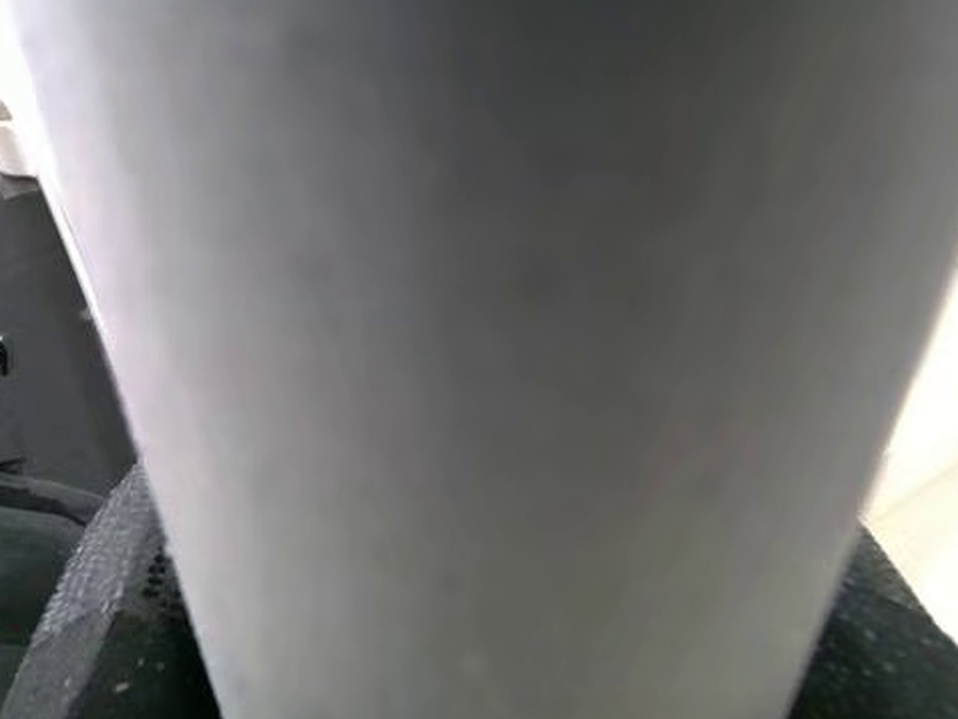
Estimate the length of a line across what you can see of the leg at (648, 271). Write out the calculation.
Actual size ≈ 5.8 cm
Edge pixels: (85, 271), (954, 271)
Size in the image = 954 − 85 = 869 px
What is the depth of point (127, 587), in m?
0.065
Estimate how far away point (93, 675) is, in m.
0.060
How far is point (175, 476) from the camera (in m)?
0.059
